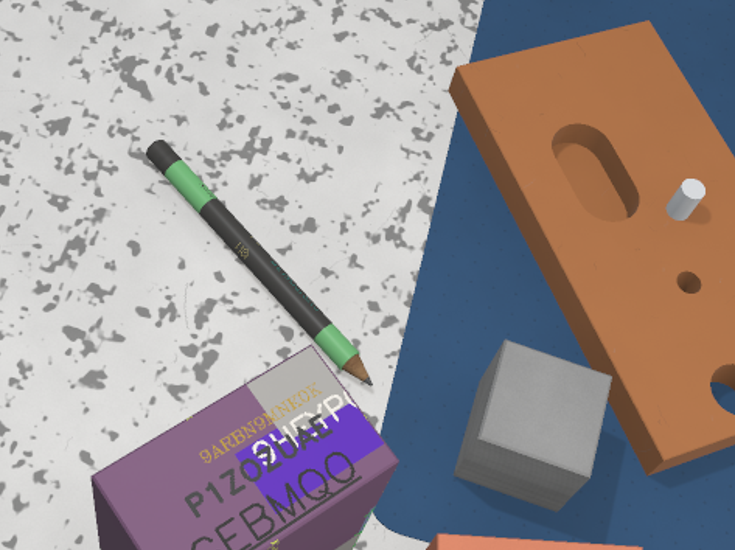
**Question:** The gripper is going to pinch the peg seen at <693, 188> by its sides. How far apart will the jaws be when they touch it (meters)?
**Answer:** approx. 0.011 meters

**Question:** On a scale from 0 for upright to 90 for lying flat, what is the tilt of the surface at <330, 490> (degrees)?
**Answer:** approx. 90 deg

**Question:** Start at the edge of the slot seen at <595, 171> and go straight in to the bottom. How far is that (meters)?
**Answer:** approx. 0.016 meters

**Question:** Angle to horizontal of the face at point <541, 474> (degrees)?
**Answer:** approx. 90 deg

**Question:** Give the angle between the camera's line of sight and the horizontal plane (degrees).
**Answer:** approx. 60 deg

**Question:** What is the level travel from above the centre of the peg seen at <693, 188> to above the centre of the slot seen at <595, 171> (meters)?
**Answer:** approx. 0.041 meters

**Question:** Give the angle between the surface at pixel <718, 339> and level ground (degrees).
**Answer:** approx. 0 deg

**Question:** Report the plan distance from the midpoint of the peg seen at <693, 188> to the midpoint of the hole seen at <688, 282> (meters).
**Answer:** approx. 0.037 meters

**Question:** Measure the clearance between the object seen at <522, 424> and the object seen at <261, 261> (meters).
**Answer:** approx. 0.043 meters

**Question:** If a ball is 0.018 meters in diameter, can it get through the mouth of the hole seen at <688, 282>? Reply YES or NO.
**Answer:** NO

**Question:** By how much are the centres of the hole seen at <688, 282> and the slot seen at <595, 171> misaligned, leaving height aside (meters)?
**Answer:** approx. 0.066 meters

